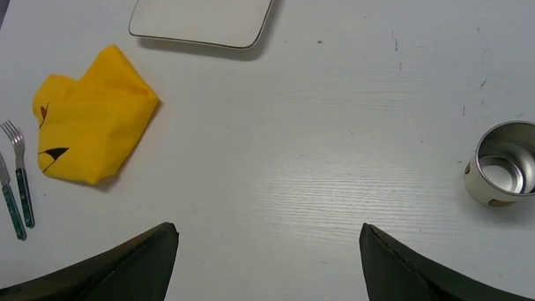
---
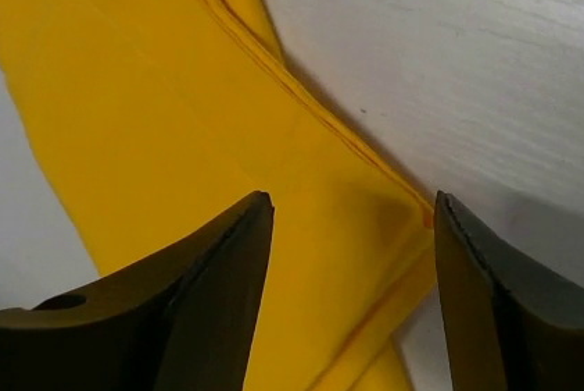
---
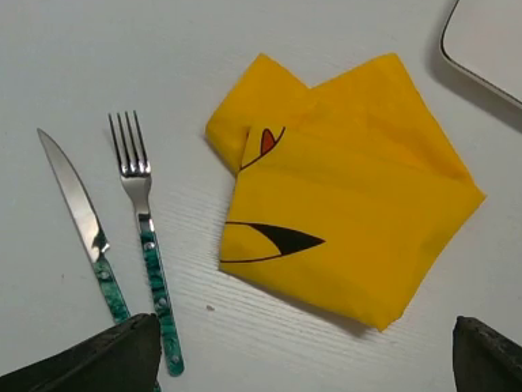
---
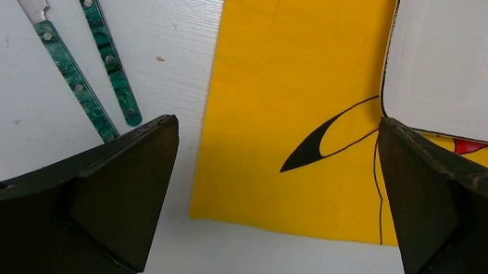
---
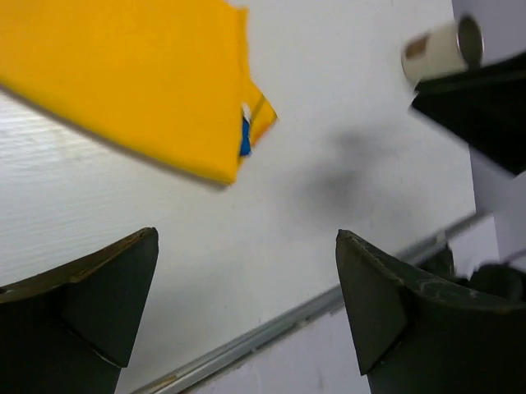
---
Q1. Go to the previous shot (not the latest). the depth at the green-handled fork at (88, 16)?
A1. Roughly 28.5 centimetres.

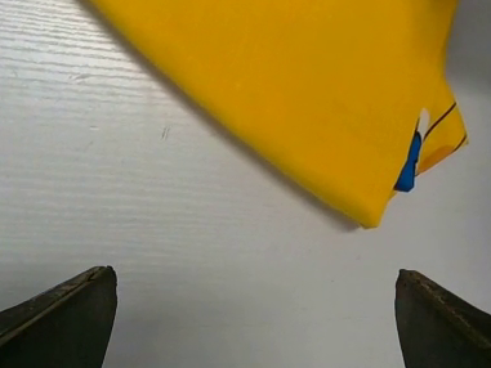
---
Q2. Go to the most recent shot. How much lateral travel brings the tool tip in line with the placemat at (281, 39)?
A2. That's 1.0 centimetres to the right.

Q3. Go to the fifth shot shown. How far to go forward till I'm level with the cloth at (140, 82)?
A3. 15.3 centimetres or so.

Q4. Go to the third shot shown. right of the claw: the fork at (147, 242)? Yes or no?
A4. no

